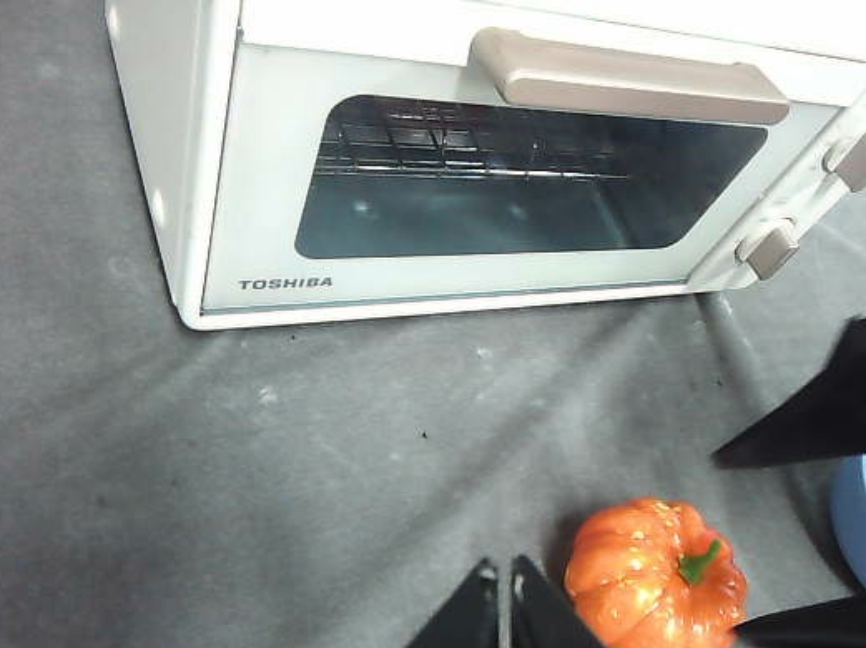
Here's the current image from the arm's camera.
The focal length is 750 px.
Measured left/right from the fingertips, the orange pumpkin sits 6.4 centimeters right.
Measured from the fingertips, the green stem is 23.1 centimeters away.
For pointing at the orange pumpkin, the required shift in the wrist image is down.
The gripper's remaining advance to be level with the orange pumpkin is 16.3 centimeters.
